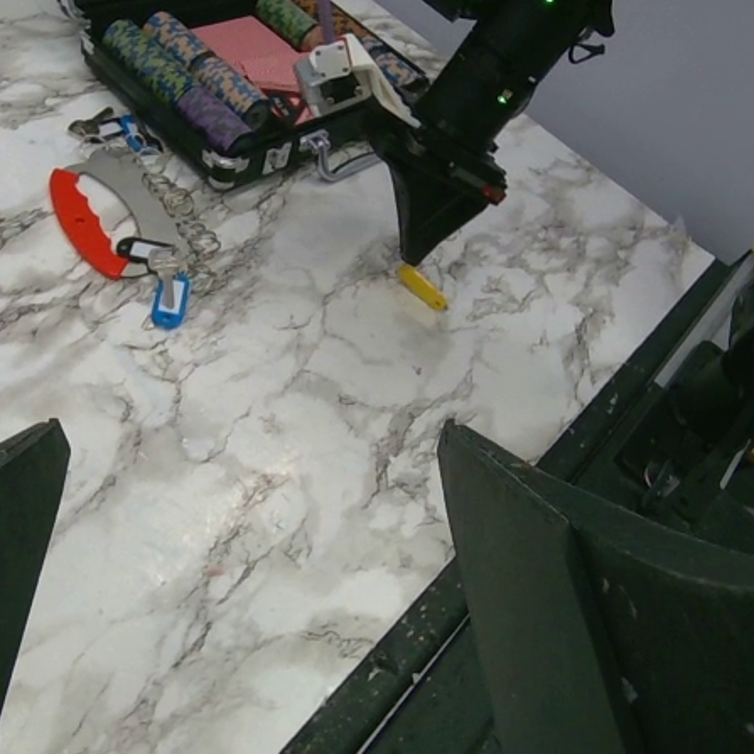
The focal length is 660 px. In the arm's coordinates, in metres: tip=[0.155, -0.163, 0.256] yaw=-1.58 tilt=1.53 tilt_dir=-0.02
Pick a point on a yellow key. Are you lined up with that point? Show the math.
Yellow key: at (412, 277)
Going straight down, the gripper lands at: (155, 673)
Error right in the picture ≈ 0.176 m
Error up in the picture ≈ 0.308 m
Picture right, in the arm's axes = (cos(yaw), sin(yaw)) = (cos(-1.58), sin(-1.58)) = (-0.009, -1.000)
Picture up, in the arm's axes = (-sin(yaw), cos(yaw)) = (1.000, -0.009)
Move = error right × picture right + error up × picture up = 0.176 × (-0.009, -1.000) + 0.308 × (1.000, -0.009) = (0.306, -0.179) m
Target = tip + move = (0.155, -0.163) + (0.306, -0.179) = (0.461, -0.342) m
Distance to move = √(0.306² + (-0.179)²) = 0.355 m
Lined up (within 0.02 m)? 0.355 ≥ 0.02, so no
